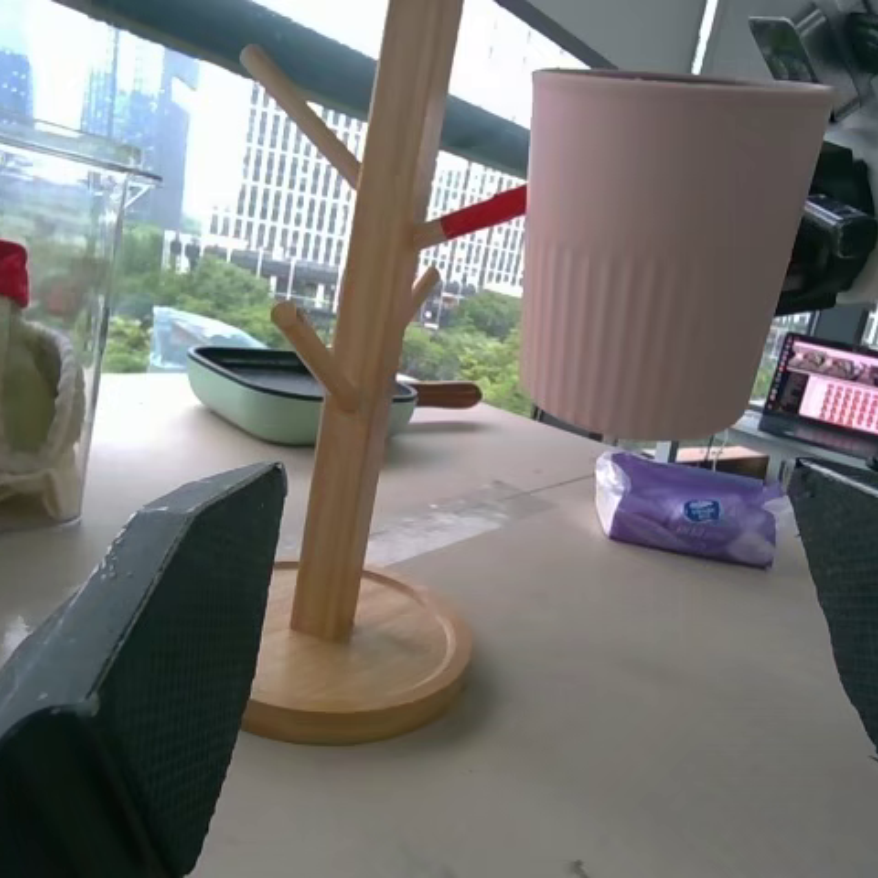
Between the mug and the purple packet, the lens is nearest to the mug.
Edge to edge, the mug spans 0.083 metres.
